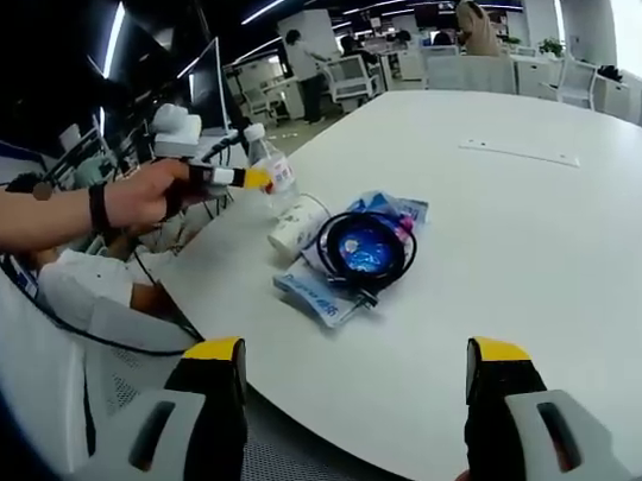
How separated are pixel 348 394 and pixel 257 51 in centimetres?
587.7

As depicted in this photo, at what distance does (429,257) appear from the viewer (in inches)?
11.61

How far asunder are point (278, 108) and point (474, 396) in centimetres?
493.4

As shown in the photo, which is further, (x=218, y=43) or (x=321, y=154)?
(x=321, y=154)

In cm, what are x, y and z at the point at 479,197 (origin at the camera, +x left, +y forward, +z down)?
(-24.9, 33.6, -6.7)

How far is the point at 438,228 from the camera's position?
323 mm

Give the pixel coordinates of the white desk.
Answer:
[577, 260]

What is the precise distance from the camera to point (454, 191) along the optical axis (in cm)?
36.6

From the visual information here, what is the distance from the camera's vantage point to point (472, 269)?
0.258m

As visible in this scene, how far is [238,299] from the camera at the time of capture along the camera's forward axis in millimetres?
348

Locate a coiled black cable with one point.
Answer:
(366,250)

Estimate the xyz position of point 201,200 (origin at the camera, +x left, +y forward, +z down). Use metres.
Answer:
(0.178, 0.339, -0.057)

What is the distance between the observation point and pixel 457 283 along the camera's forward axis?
0.254 meters

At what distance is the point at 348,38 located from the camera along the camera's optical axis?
2.430 metres

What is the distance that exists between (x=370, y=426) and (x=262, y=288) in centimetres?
23.6

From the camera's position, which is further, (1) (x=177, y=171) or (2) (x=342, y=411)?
(1) (x=177, y=171)

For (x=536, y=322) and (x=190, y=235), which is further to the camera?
(x=190, y=235)

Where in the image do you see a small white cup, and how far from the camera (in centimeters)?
(296, 227), 33.9 centimeters

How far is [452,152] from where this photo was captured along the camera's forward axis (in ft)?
1.500

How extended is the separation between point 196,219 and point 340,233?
0.794m

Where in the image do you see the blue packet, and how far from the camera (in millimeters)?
(326, 290), 296 millimeters
